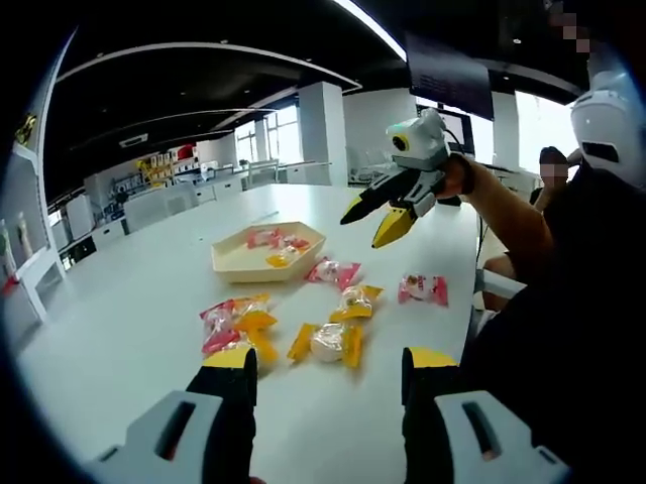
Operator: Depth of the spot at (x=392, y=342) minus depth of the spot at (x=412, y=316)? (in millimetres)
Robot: -31
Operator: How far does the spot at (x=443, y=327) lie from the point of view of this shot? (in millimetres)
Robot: 202
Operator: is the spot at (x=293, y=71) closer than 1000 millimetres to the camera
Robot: nope
